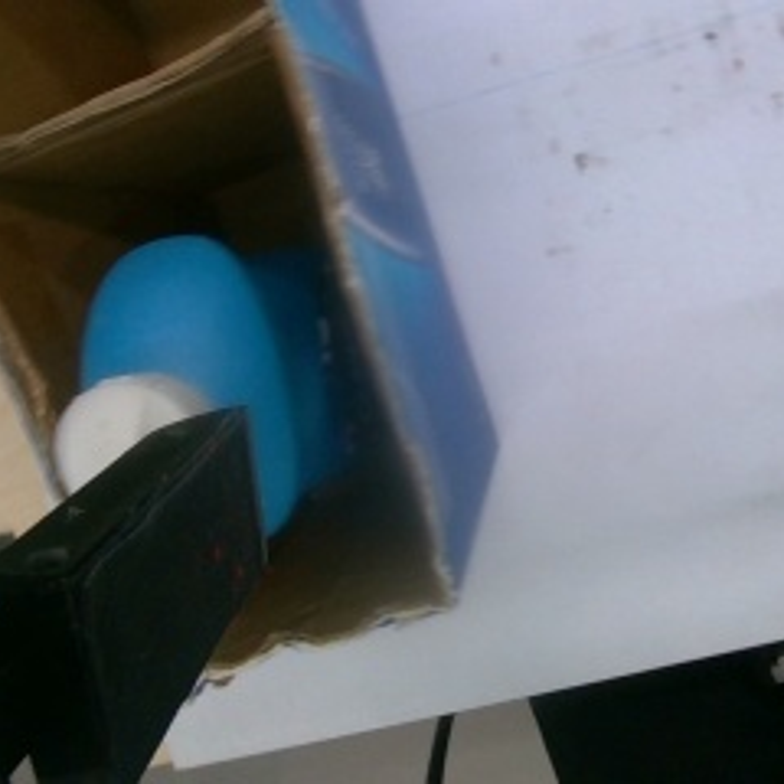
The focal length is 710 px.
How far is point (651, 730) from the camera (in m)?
0.496
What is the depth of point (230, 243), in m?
0.338
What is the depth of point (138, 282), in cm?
17.6
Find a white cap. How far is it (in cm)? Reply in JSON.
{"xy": [129, 406], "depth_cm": 14.3}
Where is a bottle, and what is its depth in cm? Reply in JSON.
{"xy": [204, 338], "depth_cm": 17.4}
